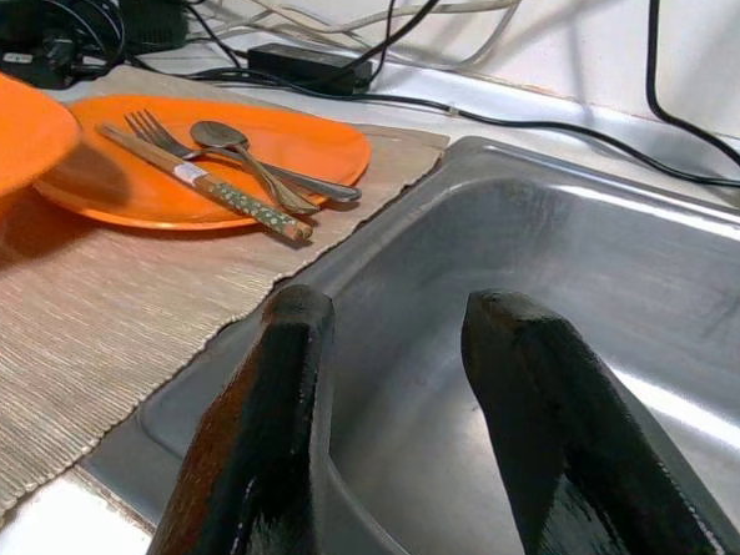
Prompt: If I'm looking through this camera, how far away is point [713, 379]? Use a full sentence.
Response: Along the camera's viewing axis, point [713, 379] is 412 mm out.

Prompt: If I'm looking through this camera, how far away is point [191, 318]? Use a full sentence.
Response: Along the camera's viewing axis, point [191, 318] is 216 mm out.

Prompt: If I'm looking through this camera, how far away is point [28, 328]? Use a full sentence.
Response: Along the camera's viewing axis, point [28, 328] is 202 mm out.

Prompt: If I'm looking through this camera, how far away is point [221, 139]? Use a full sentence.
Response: Along the camera's viewing axis, point [221, 139] is 369 mm out.

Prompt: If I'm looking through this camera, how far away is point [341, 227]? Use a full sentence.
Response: Along the camera's viewing axis, point [341, 227] is 294 mm out.

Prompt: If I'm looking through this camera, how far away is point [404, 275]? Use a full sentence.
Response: Along the camera's viewing axis, point [404, 275] is 352 mm out.

